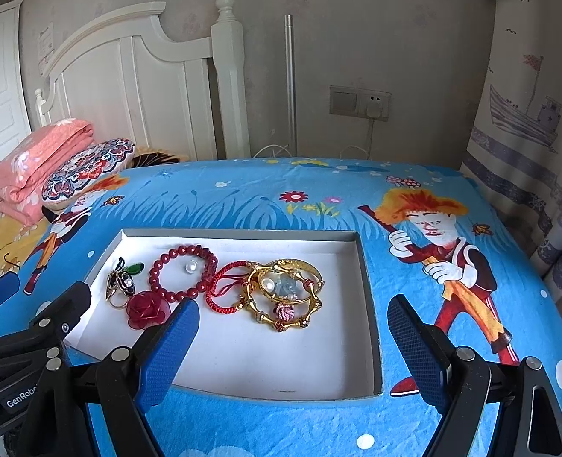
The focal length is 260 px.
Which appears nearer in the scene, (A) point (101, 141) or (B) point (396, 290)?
(B) point (396, 290)

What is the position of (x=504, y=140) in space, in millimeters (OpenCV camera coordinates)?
(410, -165, 334)

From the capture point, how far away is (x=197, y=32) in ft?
2.164

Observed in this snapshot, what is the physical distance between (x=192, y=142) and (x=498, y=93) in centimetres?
91.9

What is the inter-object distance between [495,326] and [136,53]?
1181 mm

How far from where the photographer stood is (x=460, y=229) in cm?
31.0

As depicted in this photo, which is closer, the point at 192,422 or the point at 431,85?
the point at 192,422

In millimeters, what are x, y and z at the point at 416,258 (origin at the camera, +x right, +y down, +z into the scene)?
(157, 34, 277)

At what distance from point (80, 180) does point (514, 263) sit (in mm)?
974

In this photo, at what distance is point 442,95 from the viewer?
57.4 cm

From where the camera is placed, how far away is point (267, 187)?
1.362 feet

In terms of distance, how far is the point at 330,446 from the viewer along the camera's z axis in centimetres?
13.7

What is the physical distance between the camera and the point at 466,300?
0.723 ft

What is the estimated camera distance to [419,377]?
7.3 cm

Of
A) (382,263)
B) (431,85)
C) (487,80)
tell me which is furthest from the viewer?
(431,85)

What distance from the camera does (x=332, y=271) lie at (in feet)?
0.867

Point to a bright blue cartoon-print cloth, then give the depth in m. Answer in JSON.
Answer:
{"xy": [292, 440], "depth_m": 0.143}

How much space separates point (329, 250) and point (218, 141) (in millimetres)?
715
